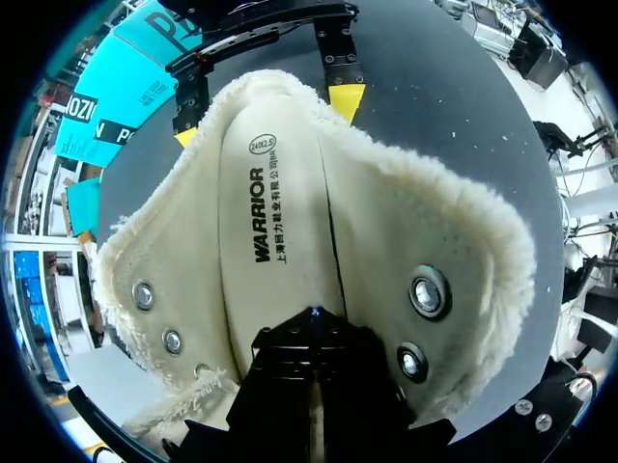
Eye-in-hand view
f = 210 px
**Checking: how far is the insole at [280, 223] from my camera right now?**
4.1 inches

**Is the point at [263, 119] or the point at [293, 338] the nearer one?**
the point at [293, 338]

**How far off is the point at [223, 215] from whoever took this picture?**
4.3 inches

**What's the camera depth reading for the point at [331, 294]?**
4.0 inches

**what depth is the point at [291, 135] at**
4.0 inches

